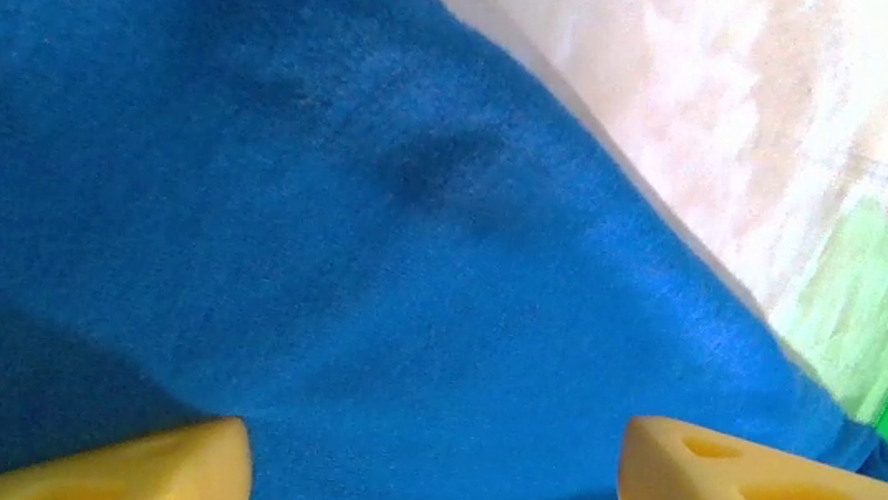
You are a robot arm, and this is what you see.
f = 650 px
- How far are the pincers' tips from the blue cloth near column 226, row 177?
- Looks like 4.7 centimetres.
